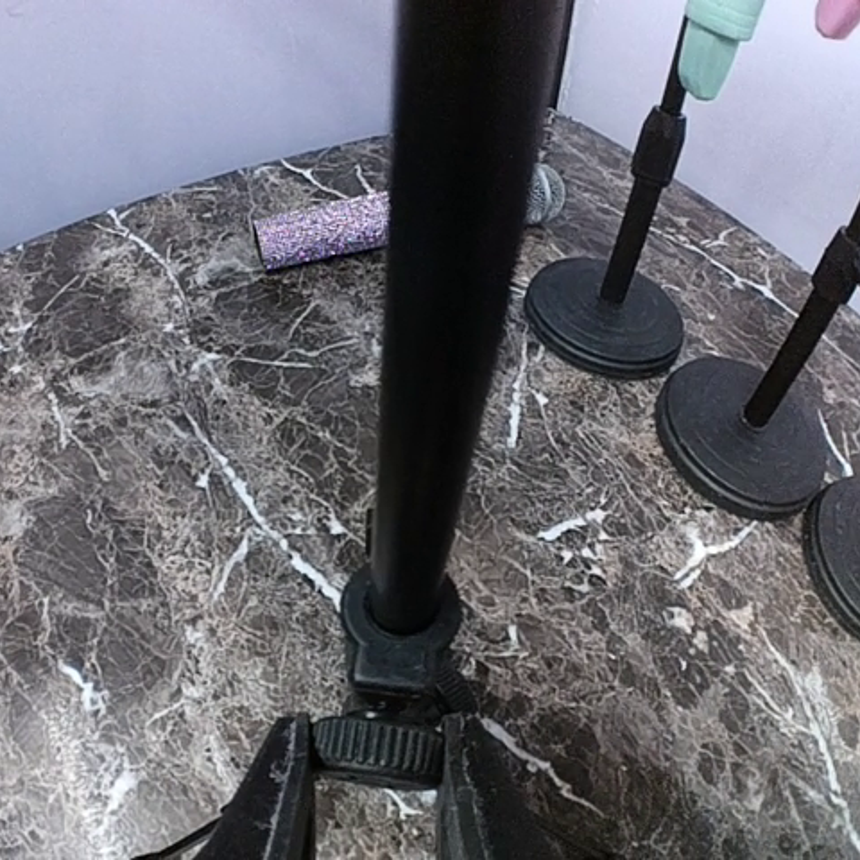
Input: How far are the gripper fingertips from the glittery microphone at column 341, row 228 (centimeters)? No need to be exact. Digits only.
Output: 35
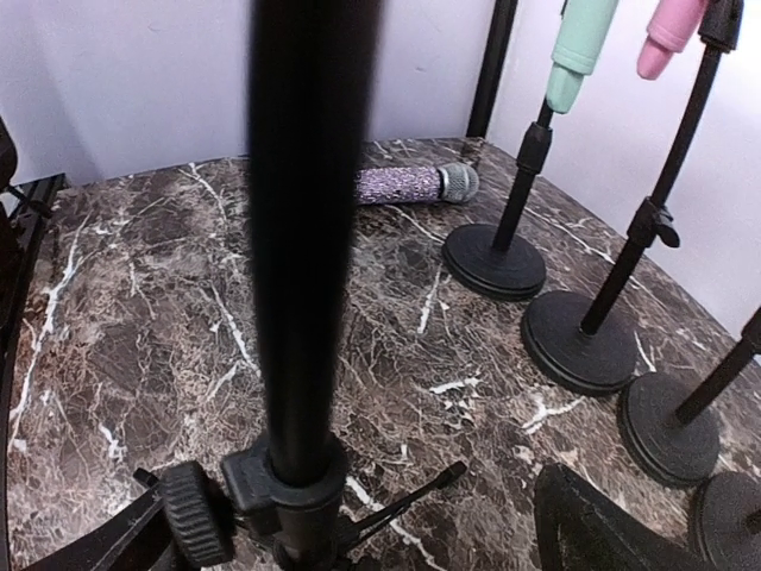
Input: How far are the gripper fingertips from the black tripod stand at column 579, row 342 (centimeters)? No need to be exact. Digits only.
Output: 27
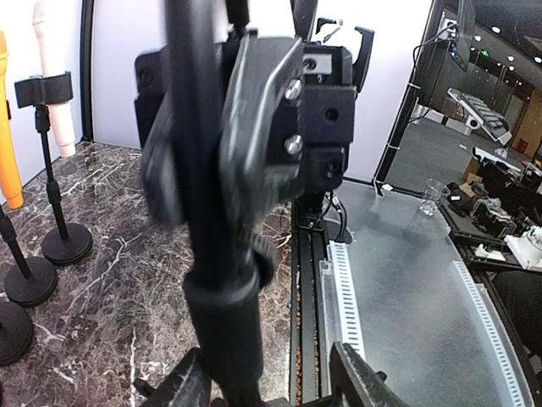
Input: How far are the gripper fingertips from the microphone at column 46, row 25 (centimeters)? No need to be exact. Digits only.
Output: 42
